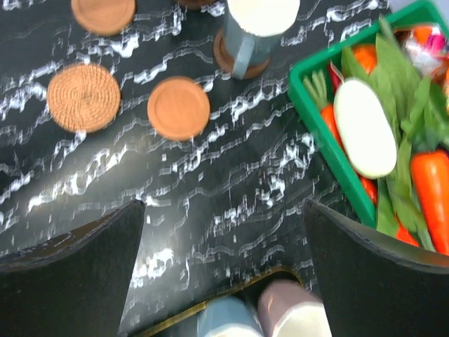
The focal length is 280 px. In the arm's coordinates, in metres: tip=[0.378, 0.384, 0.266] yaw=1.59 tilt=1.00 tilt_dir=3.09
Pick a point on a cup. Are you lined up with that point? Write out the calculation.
Cup: pixel (290, 312)
Where the gripper would land if lowered straight down: (207, 206)
Offset right in the picture ≈ 0.083 m
Offset up in the picture ≈ -0.110 m
Picture right, in the arm's axes = (cos(yaw), sin(yaw)) = (cos(1.59), sin(1.59)) = (-0.019, 1.000)
Picture up, in the arm's axes = (-sin(yaw), cos(yaw)) = (-1.000, -0.019)
Move = offset right · picture right + offset up · picture up = 0.083 · (-0.019, 1.000) + (-0.110) · (-1.000, -0.019) = (0.108, 0.085) m
Goal = tip + move = (0.378, 0.384) + (0.108, 0.085) = (0.486, 0.469) m
Length of the move = √(0.108² + 0.085²) = 0.137 m
Lined up (within 0.02 m)? 0.137 ≥ 0.02, so no
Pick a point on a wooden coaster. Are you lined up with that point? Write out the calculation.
Wooden coaster: pixel (83, 94)
Where the gripper would land if lowered straight down: (207, 206)
Offset right in the picture ≈ -0.176 m
Offset up in the picture ≈ 0.157 m
Picture right, in the arm's axes = (cos(yaw), sin(yaw)) = (cos(1.59), sin(1.59)) = (-0.019, 1.000)
Picture up, in the arm's axes = (-sin(yaw), cos(yaw)) = (-1.000, -0.019)
Move = offset right · picture right + offset up · picture up = -0.176 · (-0.019, 1.000) + 0.157 · (-1.000, -0.019) = (-0.154, -0.179) m
Goal = tip + move = (0.378, 0.384) + (-0.154, -0.179) = (0.224, 0.205) m
Length of the move = √((-0.154)² + (-0.179)²) = 0.236 m
Lined up (within 0.02 m)? 0.236 ≥ 0.02, so no
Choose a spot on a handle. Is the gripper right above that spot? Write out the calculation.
Handle: pixel (242, 60)
Where the gripper would land if lowered straight down: (207, 206)
Offset right in the picture ≈ 0.034 m
Offset up in the picture ≈ 0.162 m
Picture right, in the arm's axes = (cos(yaw), sin(yaw)) = (cos(1.59), sin(1.59)) = (-0.019, 1.000)
Picture up, in the arm's axes = (-sin(yaw), cos(yaw)) = (-1.000, -0.019)
Move = offset right · picture right + offset up · picture up = 0.034 · (-0.019, 1.000) + 0.162 · (-1.000, -0.019) = (-0.163, 0.031) m
Goal = tip + move = (0.378, 0.384) + (-0.163, 0.031) = (0.215, 0.415) m
Length of the move = √((-0.163)² + 0.031²) = 0.166 m
Lined up (within 0.02 m)? 0.166 ≥ 0.02, so no
